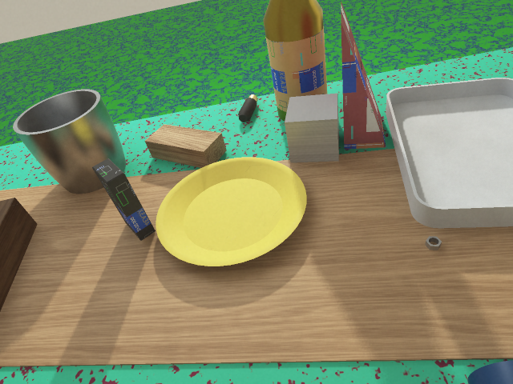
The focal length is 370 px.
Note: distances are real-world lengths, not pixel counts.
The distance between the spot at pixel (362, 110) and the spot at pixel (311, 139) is 0.06 m.
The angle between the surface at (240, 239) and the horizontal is 0°.
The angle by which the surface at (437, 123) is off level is 0°.
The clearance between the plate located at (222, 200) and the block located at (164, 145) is 0.01 m.
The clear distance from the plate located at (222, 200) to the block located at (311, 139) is 0.02 m.
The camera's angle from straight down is 49°.
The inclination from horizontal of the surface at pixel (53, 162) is 86°.
